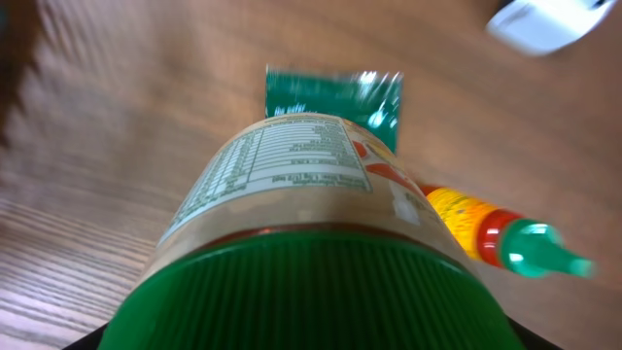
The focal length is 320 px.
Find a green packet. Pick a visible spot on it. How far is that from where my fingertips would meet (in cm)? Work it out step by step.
Where the fingertips would meet: at (309, 287), depth ≈ 9.5 cm
Green packet: at (357, 96), depth ≈ 32.7 cm
Ahead = object depth − fingertip depth = 32.7 − 9.5 = 23.2 cm
Right of the fingertips ≈ 4.7 cm
Down from the fingertips ≈ -11.5 cm
Distance = √(ahead² + right² + down²) = √(23.2² + 4.7² + (-11.5)²) = 26.3 cm
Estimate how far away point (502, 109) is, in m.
0.38
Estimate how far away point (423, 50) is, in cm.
35.5
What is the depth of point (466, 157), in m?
0.38
